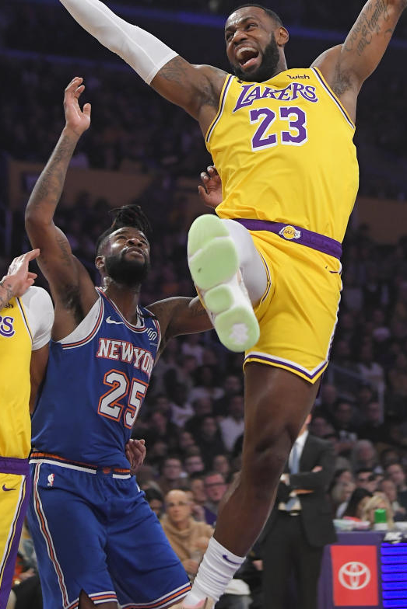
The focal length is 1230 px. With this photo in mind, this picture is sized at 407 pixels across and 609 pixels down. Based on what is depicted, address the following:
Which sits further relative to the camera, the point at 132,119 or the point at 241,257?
the point at 132,119

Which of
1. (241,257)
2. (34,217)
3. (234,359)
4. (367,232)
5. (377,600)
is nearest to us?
(241,257)

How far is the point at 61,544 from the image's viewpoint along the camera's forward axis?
5.37m

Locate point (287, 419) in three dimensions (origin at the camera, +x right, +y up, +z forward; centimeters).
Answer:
(31, -42, 453)

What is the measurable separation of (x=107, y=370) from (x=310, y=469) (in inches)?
226

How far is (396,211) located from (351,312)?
4.53 m

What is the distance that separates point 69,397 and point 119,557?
73 centimetres

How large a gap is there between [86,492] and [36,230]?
1167 mm

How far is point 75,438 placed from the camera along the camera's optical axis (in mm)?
5476

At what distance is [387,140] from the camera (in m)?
26.3

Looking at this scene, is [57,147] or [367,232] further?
[367,232]

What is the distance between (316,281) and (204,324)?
59.0 inches

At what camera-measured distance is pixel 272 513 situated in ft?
35.1

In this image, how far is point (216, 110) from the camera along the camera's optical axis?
4956mm

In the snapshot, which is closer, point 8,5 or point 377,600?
point 377,600

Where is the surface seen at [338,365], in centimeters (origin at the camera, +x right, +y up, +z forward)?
(216, -97, 1968)

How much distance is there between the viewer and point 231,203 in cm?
485

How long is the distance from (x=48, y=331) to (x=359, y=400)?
12.9 meters

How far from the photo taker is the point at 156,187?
21.4 metres

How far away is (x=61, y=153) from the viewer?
223 inches

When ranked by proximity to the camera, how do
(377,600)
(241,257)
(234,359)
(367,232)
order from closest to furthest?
(241,257)
(377,600)
(234,359)
(367,232)

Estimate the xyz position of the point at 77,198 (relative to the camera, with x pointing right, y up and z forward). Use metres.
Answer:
(-2.08, 1.75, 20.31)

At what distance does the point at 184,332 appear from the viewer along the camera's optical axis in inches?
240
